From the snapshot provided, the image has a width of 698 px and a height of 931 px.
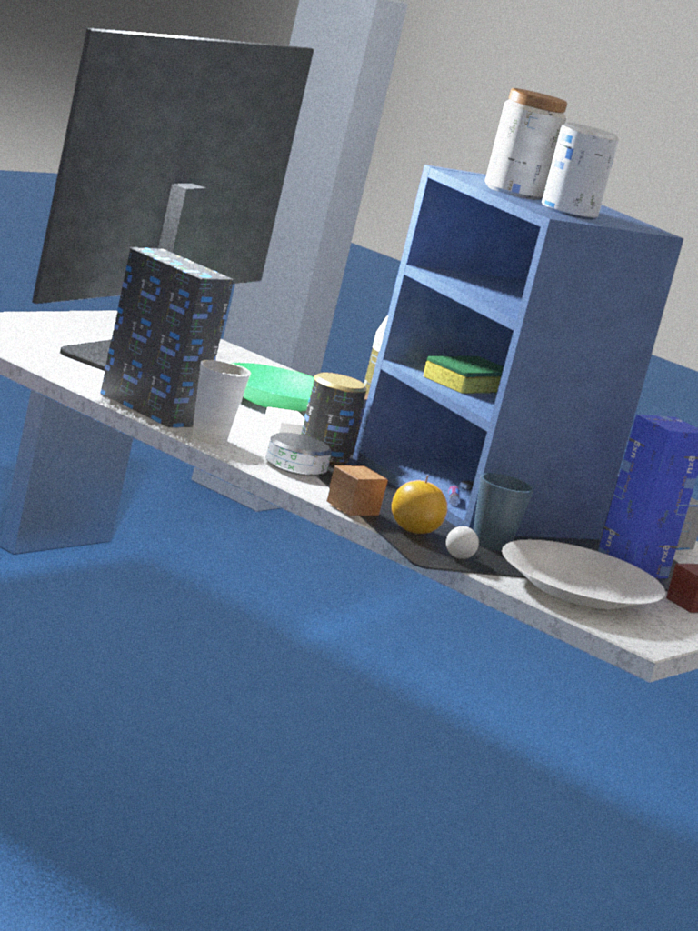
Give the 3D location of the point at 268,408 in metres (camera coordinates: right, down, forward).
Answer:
(-0.115, -0.081, 3.114)

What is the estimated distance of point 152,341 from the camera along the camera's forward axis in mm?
2992

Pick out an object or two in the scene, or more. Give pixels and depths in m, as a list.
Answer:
- ball (462, 542): 2.679 m
- can (580, 171): 2.762 m

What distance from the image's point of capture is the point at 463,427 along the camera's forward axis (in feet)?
10.201

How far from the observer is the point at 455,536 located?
2.683m

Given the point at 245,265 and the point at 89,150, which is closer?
the point at 89,150

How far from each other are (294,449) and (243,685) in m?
1.048

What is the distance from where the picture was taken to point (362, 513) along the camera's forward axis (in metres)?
2.780

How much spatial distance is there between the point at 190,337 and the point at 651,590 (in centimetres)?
71.6

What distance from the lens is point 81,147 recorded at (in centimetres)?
296.2

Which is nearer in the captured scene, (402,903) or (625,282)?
(625,282)

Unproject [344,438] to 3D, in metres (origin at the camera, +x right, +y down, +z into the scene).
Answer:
(-0.006, -0.037, 2.977)

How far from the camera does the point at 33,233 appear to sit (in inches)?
287.70

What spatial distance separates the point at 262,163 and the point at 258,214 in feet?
0.283

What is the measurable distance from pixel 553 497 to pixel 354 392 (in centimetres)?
30.9

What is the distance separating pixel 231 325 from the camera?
486.2 centimetres

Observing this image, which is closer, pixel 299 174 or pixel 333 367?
pixel 299 174

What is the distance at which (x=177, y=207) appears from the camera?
3.192 m
